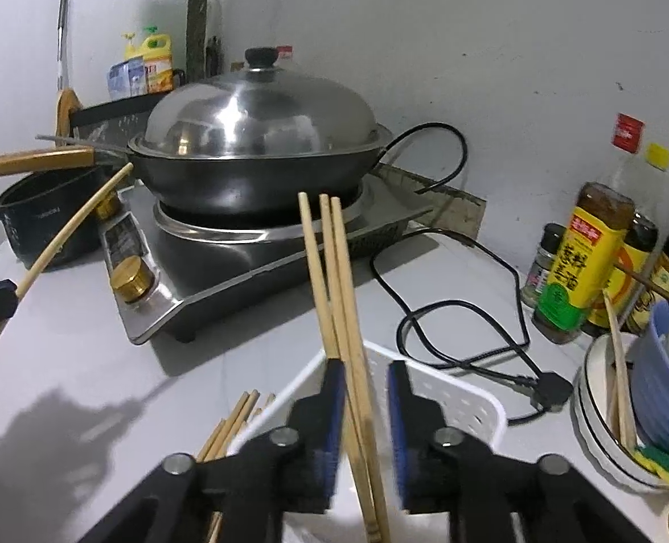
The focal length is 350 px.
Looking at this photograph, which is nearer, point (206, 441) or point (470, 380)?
point (206, 441)

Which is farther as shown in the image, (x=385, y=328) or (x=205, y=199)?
(x=385, y=328)

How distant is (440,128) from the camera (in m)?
0.498

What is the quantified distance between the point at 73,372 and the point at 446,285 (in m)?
0.457

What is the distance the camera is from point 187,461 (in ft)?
0.222

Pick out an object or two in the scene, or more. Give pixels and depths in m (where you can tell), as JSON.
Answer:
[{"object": "white perforated utensil holder", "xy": [473, 403], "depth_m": 0.159}, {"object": "power cord", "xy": [462, 334]}]

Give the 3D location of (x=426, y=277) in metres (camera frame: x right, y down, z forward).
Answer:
(0.119, 0.008, 0.445)

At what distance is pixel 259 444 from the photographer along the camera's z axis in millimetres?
76

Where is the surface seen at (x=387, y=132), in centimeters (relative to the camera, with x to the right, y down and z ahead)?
(6.4, -17.4, 41.0)

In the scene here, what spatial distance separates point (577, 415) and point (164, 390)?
377mm

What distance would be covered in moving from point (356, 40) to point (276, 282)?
0.486m

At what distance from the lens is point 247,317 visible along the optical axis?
36.8 centimetres

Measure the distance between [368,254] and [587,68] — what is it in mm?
394

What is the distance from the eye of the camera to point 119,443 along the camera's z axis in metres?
0.229

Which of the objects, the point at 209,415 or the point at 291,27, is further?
the point at 291,27

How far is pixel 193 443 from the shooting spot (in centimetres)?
24.2

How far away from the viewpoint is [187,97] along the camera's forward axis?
32.1 centimetres

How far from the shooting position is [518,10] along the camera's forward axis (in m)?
0.325
